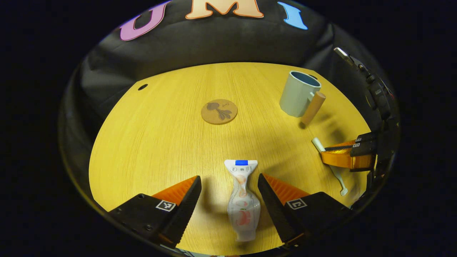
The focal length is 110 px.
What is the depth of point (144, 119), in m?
0.25
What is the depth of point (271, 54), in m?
0.44
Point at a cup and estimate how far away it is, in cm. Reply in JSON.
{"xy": [302, 86], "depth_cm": 17.2}
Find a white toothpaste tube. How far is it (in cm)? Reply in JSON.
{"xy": [243, 208], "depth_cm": 12.0}
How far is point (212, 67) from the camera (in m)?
0.44
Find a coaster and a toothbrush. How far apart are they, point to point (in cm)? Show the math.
Coaster: pixel (219, 111), depth ≈ 25.7 cm
Toothbrush: pixel (319, 147), depth ≈ 17.9 cm
Offset across the image ≈ 22.9 cm
Depth offset = 25.7 − 17.9 = 7.8 cm
Total distance = √(offset across the image² + depth offset²) = √(22.9² + 7.8²) = 24.2 cm
